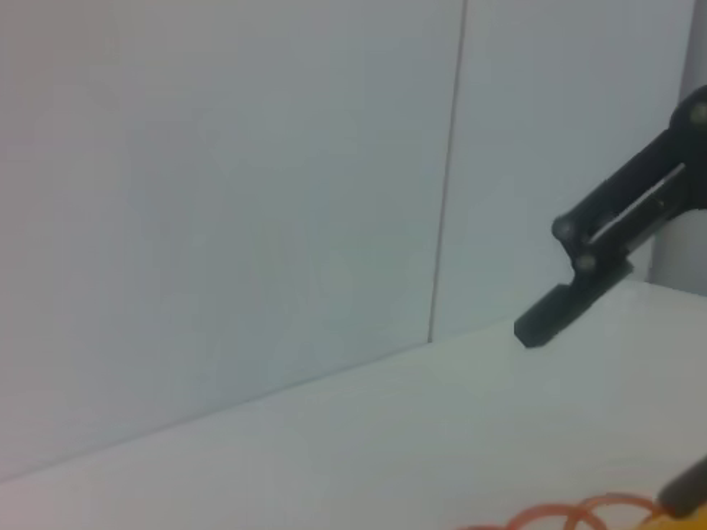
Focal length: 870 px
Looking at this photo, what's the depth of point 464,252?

65.2 cm

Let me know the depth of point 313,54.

49.1 cm

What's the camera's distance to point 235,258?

48.2 cm

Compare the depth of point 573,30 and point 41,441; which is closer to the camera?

point 41,441

